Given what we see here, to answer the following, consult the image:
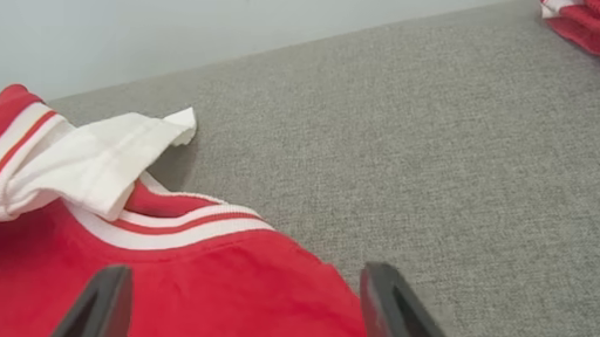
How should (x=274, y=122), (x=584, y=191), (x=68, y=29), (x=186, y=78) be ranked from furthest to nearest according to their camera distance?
(x=68, y=29) → (x=186, y=78) → (x=274, y=122) → (x=584, y=191)

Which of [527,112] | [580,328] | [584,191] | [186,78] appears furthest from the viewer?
[186,78]

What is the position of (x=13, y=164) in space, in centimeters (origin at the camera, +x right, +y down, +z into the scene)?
(-10.9, -0.2, 21.3)

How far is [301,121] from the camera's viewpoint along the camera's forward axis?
280mm

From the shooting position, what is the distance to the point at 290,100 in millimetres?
303

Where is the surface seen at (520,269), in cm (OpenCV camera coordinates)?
(6.9, 3.2, 18.1)

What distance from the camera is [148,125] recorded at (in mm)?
239

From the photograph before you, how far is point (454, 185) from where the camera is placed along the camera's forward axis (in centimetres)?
21.8

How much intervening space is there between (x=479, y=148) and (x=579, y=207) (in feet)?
0.154

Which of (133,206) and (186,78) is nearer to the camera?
(133,206)

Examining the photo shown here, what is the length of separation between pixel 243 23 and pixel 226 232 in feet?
1.214

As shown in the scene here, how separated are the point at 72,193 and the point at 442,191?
0.137 metres

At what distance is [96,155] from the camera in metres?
0.215

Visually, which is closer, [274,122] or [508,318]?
[508,318]

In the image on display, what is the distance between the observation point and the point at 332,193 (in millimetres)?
229

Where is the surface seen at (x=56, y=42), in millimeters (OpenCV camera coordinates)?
(-231, -119, 543)

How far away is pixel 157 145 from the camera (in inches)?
9.06

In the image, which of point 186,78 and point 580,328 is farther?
point 186,78

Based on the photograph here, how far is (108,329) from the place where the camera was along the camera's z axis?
87 millimetres

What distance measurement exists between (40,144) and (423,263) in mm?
152

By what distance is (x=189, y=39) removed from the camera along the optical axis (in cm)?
53.5

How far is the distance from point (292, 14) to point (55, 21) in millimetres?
220

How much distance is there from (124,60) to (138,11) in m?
0.052
